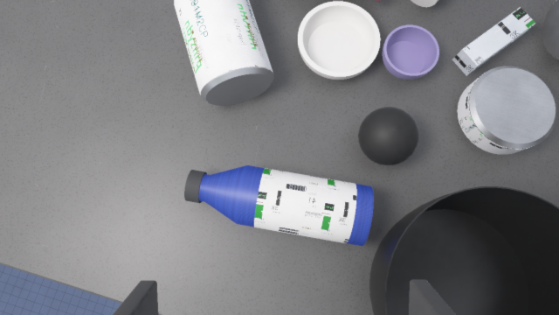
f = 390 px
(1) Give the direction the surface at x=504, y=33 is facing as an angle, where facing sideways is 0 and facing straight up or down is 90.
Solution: 90°
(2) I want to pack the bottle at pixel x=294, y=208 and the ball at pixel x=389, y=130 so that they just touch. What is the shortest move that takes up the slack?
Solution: 0.025 meters
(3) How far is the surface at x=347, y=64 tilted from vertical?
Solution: 90°
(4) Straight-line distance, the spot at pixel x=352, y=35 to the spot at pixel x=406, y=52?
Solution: 0.061 meters
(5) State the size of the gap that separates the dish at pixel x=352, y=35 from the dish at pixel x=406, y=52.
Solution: 0.004 meters
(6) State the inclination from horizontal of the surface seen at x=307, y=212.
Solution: 17°
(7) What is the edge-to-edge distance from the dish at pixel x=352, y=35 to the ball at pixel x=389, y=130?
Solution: 0.044 meters
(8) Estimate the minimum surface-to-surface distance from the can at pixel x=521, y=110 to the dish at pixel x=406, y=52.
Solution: 0.041 meters
